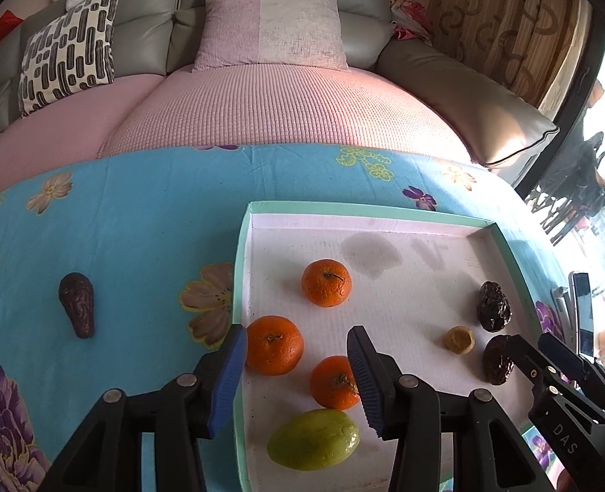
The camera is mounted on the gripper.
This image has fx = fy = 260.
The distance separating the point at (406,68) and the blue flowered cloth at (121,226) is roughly 854 mm.
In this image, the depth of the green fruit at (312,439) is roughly 110 mm.
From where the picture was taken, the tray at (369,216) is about 242 mm away.
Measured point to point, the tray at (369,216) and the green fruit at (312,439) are 193 mm apart.
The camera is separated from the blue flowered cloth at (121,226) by 214 mm.
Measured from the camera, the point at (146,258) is 201 mm away.
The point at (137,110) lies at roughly 388 mm from the camera.
